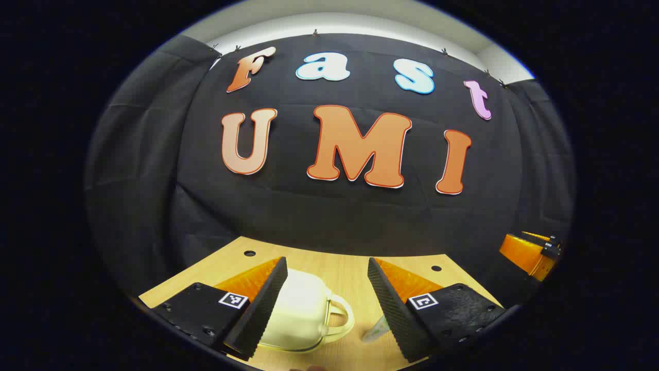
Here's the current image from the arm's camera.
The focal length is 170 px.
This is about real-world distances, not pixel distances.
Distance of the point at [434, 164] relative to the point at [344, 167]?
The point at [434, 164] lies at a distance from the point at [344, 167] of about 13.8 in.
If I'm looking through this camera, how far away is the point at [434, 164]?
Measured from the camera, the point at [434, 164] is 20.7 in away.
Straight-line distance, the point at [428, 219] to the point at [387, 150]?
The vector from the point at [428, 219] to the point at [387, 150] has a length of 14.3 in.
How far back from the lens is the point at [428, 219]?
The picture puts the point at [428, 219] at a depth of 22.9 in.
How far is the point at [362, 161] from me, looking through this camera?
From the lens, the point at [362, 161] is about 21.8 in away.
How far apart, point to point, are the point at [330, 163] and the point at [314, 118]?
The 3D distance between the point at [330, 163] and the point at [314, 118] comes to 7.8 in.
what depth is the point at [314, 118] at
Looking through the camera, the point at [314, 118] is about 21.4 in away.
